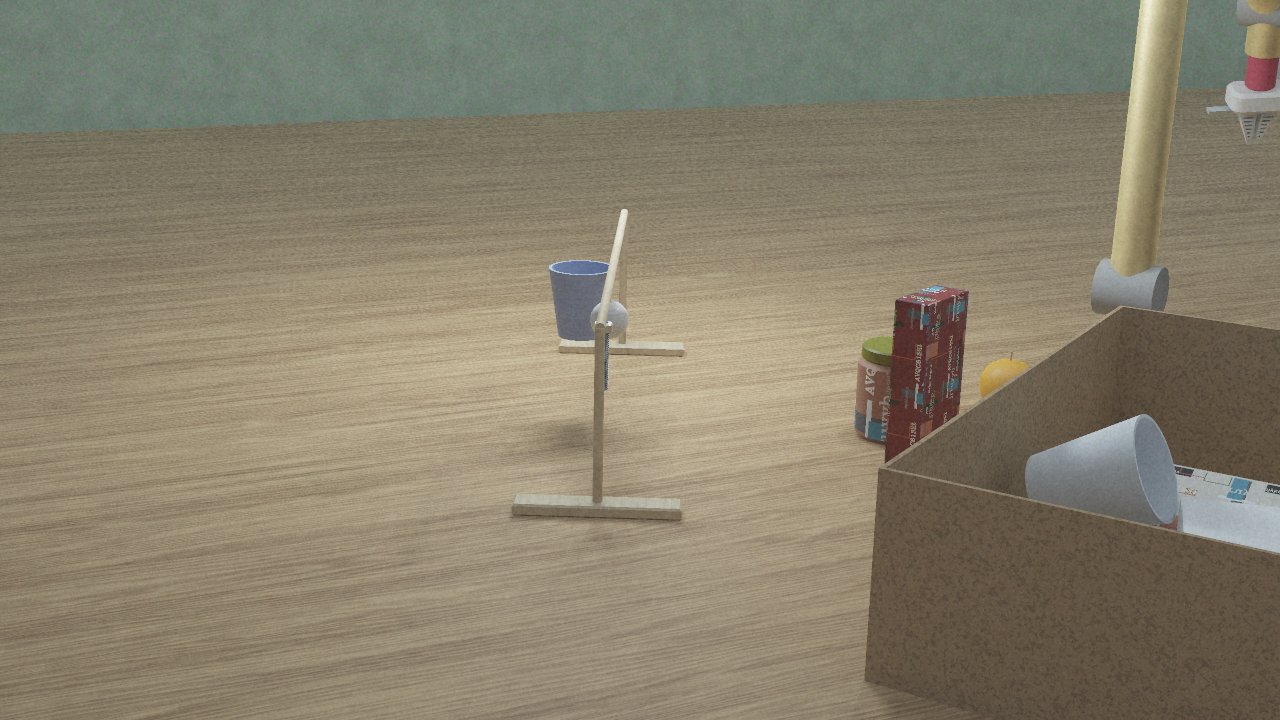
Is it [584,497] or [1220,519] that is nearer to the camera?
[1220,519]

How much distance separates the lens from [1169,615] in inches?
42.06

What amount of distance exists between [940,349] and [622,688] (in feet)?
1.882

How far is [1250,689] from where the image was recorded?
1.050 meters

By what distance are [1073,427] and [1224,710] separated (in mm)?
528

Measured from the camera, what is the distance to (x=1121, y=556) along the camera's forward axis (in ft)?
3.534

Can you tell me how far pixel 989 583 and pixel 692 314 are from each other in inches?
45.54

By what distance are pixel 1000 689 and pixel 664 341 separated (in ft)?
3.370

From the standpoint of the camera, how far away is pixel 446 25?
13.473 feet

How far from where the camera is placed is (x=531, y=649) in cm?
124.6

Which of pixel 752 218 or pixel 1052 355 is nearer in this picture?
pixel 1052 355

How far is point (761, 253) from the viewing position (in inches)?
104.46

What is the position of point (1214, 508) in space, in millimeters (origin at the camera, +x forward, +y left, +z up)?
(1297, -464, -120)

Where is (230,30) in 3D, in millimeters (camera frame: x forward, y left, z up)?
(3884, 990, 797)

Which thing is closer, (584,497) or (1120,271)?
(584,497)

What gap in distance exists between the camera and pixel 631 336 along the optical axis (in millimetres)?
2137

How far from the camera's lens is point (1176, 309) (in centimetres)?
234.5
